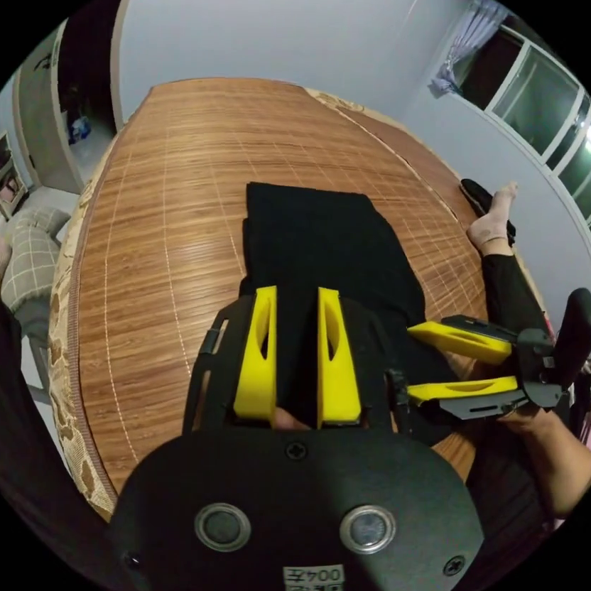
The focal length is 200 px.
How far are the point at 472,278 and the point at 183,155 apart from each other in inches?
26.45

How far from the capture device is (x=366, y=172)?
42.1 cm

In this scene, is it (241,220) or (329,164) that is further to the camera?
(329,164)

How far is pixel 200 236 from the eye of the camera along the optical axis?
0.22 meters

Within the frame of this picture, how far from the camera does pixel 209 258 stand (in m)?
0.21

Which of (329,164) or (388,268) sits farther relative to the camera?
(329,164)

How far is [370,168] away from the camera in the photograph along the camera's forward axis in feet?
1.44

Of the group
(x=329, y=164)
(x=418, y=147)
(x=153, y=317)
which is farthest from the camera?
(x=418, y=147)

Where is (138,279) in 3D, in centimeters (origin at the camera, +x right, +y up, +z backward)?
(-16.4, 1.6, -17.1)

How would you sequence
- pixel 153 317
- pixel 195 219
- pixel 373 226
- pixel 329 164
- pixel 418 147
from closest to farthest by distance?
pixel 153 317 < pixel 195 219 < pixel 373 226 < pixel 329 164 < pixel 418 147

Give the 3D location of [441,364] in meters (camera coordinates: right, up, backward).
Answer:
(0.193, -0.091, -0.214)

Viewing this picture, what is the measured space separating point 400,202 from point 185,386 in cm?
51.7

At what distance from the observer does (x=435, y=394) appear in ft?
0.50

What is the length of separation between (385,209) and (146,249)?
1.352 feet

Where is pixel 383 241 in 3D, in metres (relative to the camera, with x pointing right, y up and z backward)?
(0.133, 0.082, -0.278)

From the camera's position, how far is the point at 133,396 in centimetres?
12.5

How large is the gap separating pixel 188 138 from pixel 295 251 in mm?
373

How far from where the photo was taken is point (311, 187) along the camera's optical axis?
321mm

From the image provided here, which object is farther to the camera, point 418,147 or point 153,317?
point 418,147

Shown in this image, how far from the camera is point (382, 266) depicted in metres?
0.25

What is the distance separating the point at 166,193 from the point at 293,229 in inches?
7.60

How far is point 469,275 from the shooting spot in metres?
0.37

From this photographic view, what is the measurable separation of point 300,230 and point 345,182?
0.21 meters
